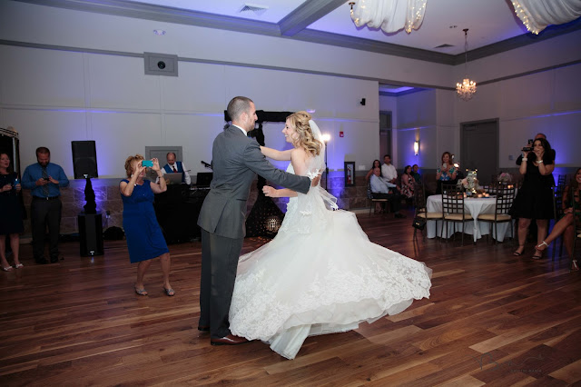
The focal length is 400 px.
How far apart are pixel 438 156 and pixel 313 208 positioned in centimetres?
1059

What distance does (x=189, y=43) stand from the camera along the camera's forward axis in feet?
28.9

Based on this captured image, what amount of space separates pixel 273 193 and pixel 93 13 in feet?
23.7

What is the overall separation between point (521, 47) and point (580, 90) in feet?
6.54

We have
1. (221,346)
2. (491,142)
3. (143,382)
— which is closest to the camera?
(143,382)

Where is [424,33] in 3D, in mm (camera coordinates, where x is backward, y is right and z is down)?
(-10281, 3400, -4068)

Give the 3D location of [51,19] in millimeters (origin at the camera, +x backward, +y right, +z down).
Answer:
(-7559, -4465, -3245)

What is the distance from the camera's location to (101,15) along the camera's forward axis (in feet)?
26.1

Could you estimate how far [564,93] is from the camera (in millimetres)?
10055

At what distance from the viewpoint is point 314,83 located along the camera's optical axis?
10422mm

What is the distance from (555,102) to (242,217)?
10497 mm

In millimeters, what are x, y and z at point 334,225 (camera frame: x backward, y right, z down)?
(-3162, 344, 252)

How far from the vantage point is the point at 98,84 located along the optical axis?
803 centimetres

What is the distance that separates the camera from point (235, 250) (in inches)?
112

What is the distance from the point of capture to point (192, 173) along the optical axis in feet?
29.5

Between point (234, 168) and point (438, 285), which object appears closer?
point (234, 168)

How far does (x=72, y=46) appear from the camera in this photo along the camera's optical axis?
773 cm

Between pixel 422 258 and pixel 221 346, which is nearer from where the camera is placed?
pixel 221 346

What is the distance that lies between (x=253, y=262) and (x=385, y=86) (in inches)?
455

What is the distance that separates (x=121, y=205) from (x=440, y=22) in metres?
8.30

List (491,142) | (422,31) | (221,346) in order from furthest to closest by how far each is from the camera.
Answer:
(491,142) > (422,31) > (221,346)

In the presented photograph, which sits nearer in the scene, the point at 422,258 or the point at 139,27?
the point at 422,258

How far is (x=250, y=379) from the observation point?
252cm
